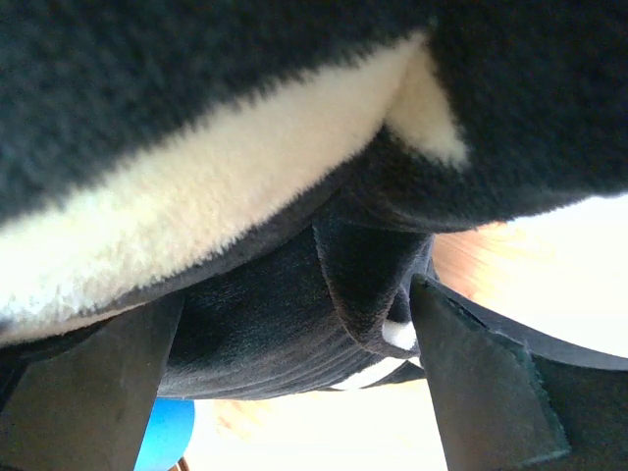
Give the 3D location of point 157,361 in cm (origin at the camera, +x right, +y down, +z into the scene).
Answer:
(-5.1, 4.3, 12.6)

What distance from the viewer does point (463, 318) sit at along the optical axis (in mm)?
99

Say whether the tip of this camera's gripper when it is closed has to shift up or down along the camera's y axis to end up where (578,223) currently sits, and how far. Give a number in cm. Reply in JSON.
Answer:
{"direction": "up", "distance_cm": 2.9}

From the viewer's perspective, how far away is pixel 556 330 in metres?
0.356

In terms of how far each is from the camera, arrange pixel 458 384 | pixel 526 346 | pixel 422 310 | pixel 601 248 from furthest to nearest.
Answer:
1. pixel 601 248
2. pixel 422 310
3. pixel 458 384
4. pixel 526 346

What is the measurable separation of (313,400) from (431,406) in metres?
0.116

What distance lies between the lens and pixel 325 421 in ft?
1.249

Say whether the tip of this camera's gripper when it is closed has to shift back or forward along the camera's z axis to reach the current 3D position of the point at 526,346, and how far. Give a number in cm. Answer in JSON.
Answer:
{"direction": "back", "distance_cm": 7.1}

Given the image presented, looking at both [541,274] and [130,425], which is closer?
[130,425]

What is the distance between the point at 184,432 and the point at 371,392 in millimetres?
178

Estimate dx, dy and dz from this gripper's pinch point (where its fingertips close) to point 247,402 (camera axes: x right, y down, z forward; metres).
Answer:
(-0.061, 0.161, 0.254)

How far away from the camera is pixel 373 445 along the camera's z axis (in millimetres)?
363

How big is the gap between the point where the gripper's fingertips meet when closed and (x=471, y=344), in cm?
7.2

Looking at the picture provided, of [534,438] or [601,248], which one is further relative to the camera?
[601,248]

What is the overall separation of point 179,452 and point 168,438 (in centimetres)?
2.7

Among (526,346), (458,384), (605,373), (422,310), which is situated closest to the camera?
(605,373)

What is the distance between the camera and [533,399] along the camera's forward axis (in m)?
0.069

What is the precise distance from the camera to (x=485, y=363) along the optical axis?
0.087m

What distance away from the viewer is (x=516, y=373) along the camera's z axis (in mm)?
74

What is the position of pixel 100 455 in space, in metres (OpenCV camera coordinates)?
(-0.052, 0.055, 0.093)

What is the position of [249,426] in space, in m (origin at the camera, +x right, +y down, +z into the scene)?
(-0.064, 0.202, 0.397)

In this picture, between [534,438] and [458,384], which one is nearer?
[534,438]

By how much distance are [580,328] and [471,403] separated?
33.4 centimetres

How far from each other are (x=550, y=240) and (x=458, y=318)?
34.4 cm

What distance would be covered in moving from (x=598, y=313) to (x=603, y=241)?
69 mm

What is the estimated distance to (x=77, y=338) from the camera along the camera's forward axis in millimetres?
85

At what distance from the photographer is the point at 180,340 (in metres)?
0.141
